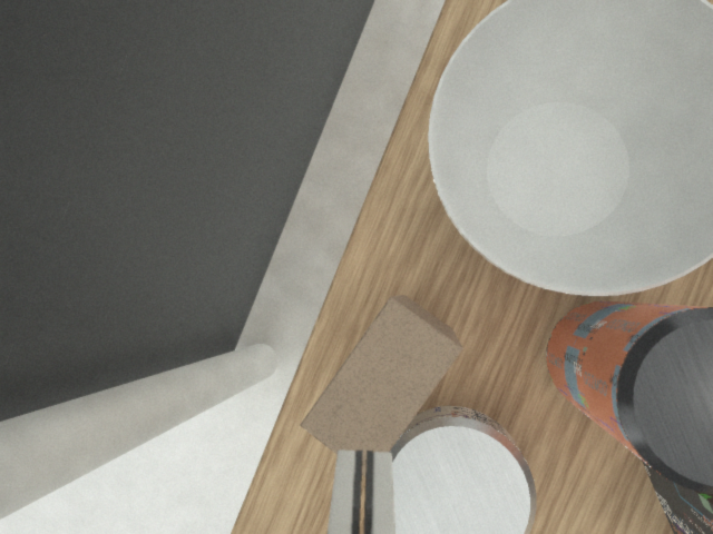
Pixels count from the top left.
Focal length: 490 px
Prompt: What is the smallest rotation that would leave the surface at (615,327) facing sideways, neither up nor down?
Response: approximately 0 degrees

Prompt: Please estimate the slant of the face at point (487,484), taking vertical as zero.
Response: approximately 90 degrees

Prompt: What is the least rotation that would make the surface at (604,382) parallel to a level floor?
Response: approximately 90 degrees

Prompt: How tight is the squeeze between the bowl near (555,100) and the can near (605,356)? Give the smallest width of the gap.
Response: approximately 0.6 cm

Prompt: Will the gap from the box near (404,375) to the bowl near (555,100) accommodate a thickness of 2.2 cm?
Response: yes

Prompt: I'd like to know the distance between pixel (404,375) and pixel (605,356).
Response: approximately 8.1 cm

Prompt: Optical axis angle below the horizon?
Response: approximately 81 degrees

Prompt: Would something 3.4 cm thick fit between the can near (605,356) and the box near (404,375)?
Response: yes

